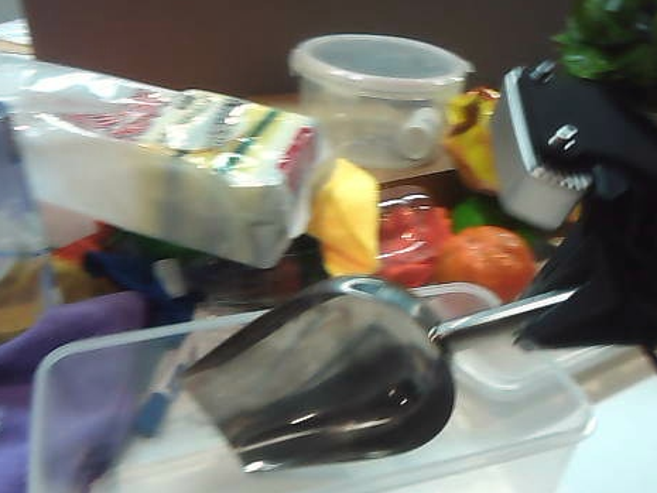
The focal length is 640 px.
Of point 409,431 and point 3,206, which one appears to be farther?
point 3,206

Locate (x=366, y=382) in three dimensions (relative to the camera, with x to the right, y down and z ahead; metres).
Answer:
(0.022, 0.077, 0.361)

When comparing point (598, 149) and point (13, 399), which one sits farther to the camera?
point (13, 399)

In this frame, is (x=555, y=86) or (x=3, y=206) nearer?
(x=555, y=86)

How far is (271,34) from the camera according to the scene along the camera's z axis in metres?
0.743

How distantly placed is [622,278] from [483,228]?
0.722 ft

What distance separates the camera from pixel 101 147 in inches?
15.98

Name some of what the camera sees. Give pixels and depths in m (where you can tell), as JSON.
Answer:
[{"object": "scoop", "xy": [322, 382], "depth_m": 0.367}, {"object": "box", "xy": [520, 437]}]

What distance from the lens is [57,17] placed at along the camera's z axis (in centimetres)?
64.2

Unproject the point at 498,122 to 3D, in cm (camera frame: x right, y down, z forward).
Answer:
(6.4, -4.7, 24.8)

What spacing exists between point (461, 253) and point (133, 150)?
0.776ft

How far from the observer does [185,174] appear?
0.401m

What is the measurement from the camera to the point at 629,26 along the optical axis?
628 millimetres

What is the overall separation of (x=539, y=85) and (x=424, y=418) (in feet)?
0.629

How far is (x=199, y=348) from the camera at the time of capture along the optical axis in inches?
15.81

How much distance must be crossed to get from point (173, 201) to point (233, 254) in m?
0.054

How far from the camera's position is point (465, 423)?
45.8 cm

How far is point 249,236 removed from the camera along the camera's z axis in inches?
16.43
